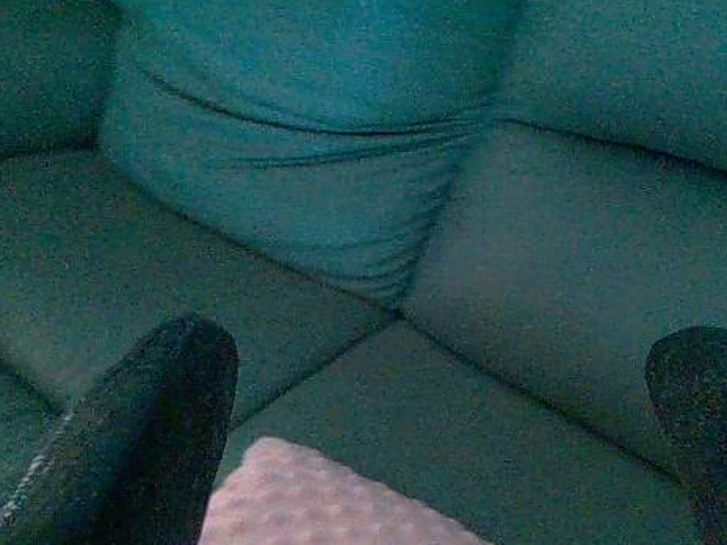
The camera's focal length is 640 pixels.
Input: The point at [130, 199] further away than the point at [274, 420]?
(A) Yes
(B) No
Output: A
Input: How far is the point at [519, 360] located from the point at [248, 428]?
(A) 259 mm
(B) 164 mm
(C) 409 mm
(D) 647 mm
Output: A
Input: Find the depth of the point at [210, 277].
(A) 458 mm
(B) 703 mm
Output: B
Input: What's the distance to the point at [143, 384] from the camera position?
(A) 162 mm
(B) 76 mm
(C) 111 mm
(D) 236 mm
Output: B
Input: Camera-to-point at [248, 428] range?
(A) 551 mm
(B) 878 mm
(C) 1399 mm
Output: A
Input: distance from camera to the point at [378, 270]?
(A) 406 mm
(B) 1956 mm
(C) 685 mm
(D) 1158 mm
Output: C
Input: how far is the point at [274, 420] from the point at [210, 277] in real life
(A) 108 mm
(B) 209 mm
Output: B
